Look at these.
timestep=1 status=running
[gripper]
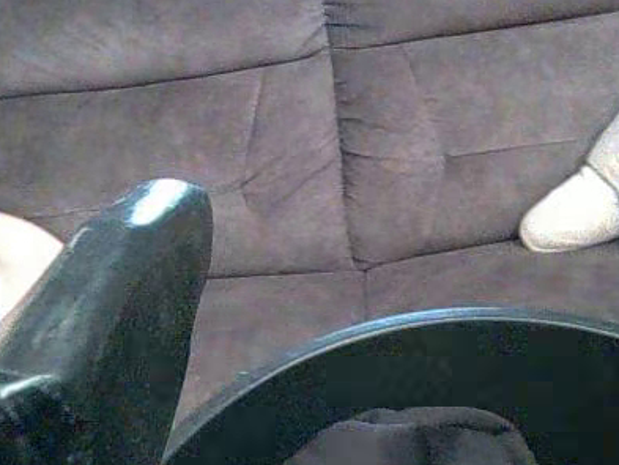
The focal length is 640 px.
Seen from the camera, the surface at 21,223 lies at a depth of 94.5 centimeters.
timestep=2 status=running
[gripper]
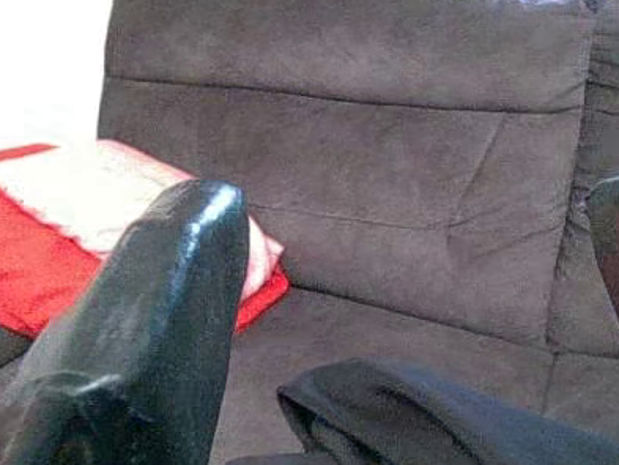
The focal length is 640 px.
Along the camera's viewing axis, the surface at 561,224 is 86.2 centimeters out.
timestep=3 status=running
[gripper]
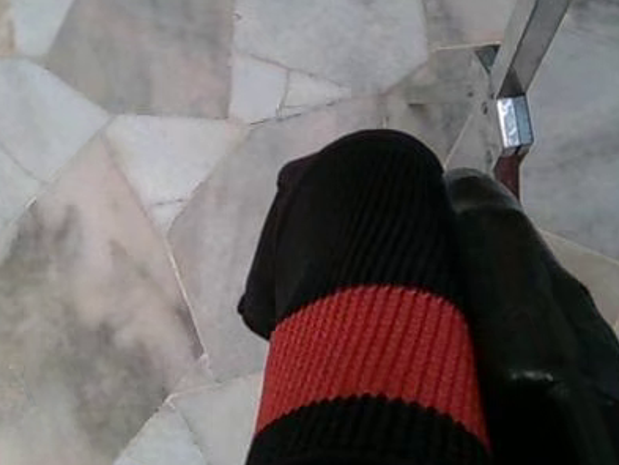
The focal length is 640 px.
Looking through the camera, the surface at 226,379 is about 71.7 centimeters away.
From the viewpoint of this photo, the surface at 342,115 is 81.4 centimeters away.
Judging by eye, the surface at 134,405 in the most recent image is 71.9 centimeters from the camera.
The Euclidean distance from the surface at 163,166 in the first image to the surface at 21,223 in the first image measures 22.5 centimeters.
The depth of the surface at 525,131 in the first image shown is 89.4 centimeters.
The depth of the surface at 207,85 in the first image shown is 95.8 centimeters.
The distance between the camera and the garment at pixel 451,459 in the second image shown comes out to 24.7 centimeters.
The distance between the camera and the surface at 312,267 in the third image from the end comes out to 96.1 centimeters.
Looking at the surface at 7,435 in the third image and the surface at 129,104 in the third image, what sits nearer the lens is the surface at 7,435 in the third image.
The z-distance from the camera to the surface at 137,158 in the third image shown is 83.2 centimeters.
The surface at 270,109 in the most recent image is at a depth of 83.1 centimeters.
